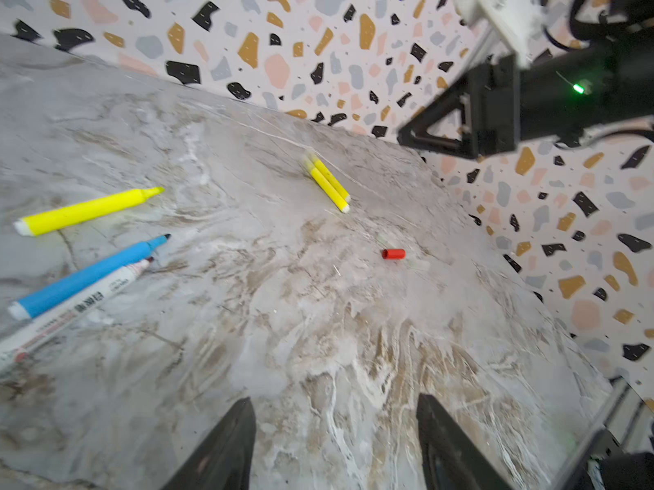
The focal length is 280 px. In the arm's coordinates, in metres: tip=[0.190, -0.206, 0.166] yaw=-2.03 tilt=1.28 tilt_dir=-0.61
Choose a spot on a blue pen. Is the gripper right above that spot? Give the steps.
Blue pen: at (25, 308)
Spot straight below the gripper: (235, 487)
Gap right in the image ≈ -0.169 m
Gap up in the image ≈ 0.086 m
Image right, in the arm's axes = (cos(yaw), sin(yaw)) = (cos(-2.03), sin(-2.03)) = (-0.443, -0.896)
Image up, in the arm's axes = (-sin(yaw), cos(yaw)) = (0.896, -0.443)
Move = gap right · image right + gap up · image up = -0.169 · (-0.443, -0.896) + 0.086 · (0.896, -0.443) = (0.152, 0.113) m
New position = tip + move = (0.190, -0.206) + (0.152, 0.113) = (0.342, -0.093) m
Distance to move = √(0.152² + 0.113²) = 0.189 m
Lined up (within 0.02 m)? 0.189 ≥ 0.02, so no
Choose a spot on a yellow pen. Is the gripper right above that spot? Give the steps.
Yellow pen: at (312, 169)
Spot straight below the gripper: (235, 487)
Gap right in the image ≈ 0.028 m
Gap up in the image ≈ 0.420 m
Image right, in the arm's axes = (cos(yaw), sin(yaw)) = (cos(-2.03), sin(-2.03)) = (-0.443, -0.896)
Image up, in the arm's axes = (-sin(yaw), cos(yaw)) = (0.896, -0.443)
Move = gap right · image right + gap up · image up = 0.028 · (-0.443, -0.896) + 0.420 · (0.896, -0.443) = (0.364, -0.211) m
New position = tip + move = (0.190, -0.206) + (0.364, -0.211) = (0.554, -0.417) m
Distance to move = √(0.364² + (-0.211)²) = 0.421 m
Lined up (within 0.02 m)? 0.421 ≥ 0.02, so no
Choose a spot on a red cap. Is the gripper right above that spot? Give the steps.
Red cap: at (390, 252)
Spot straight below the gripper: (235, 487)
Gap right in the image ≈ 0.169 m
Gap up in the image ≈ 0.281 m
Image right, in the arm's axes = (cos(yaw), sin(yaw)) = (cos(-2.03), sin(-2.03)) = (-0.443, -0.896)
Image up, in the arm's axes = (-sin(yaw), cos(yaw)) = (0.896, -0.443)
Move = gap right · image right + gap up · image up = 0.169 · (-0.443, -0.896) + 0.281 · (0.896, -0.443) = (0.177, -0.276) m
New position = tip + move = (0.190, -0.206) + (0.177, -0.276) = (0.367, -0.482) m
Distance to move = √(0.177² + (-0.276)²) = 0.328 m
Lined up (within 0.02 m)? 0.328 ≥ 0.02, so no
